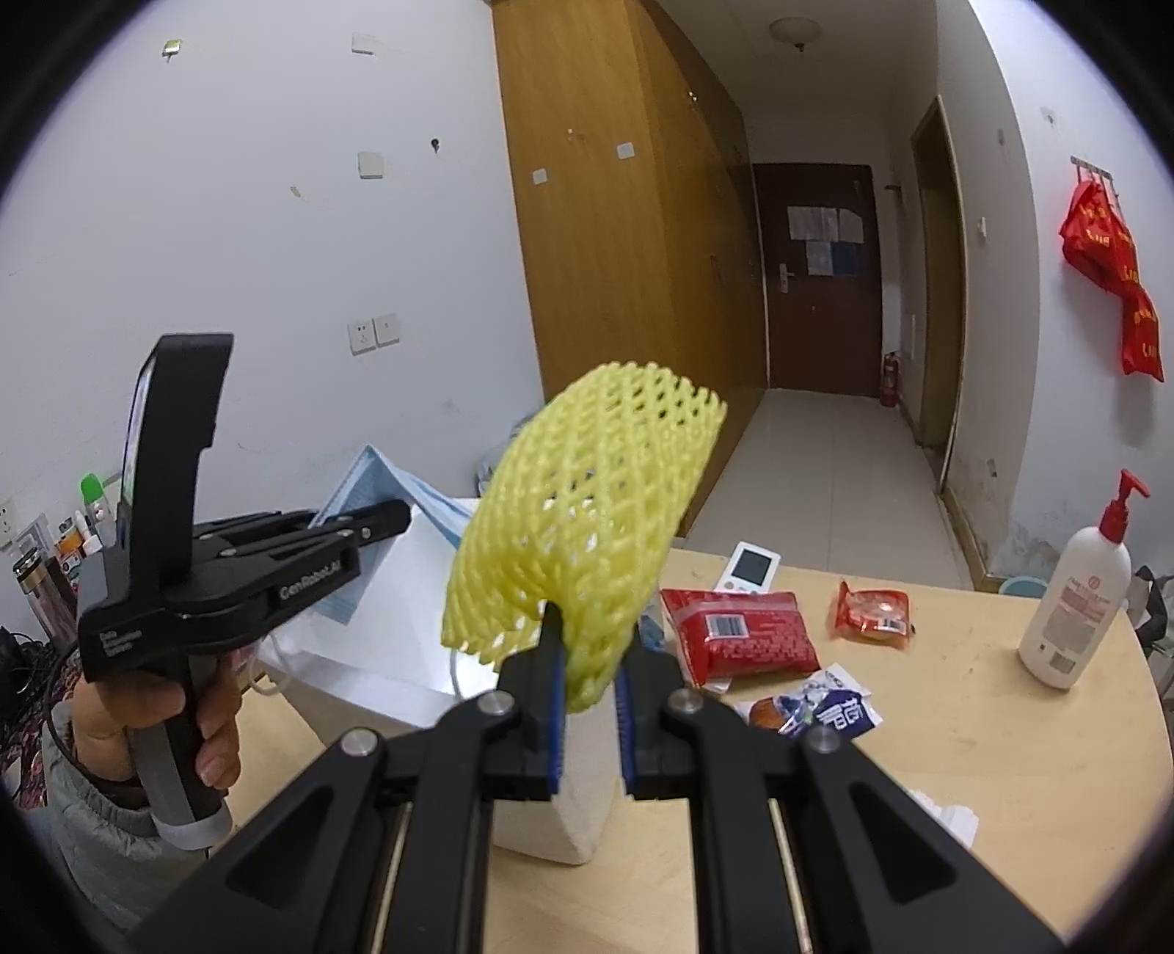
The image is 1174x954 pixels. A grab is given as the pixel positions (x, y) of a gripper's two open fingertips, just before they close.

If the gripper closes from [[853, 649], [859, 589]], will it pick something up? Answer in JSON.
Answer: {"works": true}

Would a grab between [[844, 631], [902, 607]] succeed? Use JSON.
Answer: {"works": false, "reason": "too_narrow"}

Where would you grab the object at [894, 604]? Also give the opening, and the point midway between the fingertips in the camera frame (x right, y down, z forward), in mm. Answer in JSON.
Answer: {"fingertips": [[829, 622], [913, 616]], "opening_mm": 90, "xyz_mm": [261, 110, 343]}

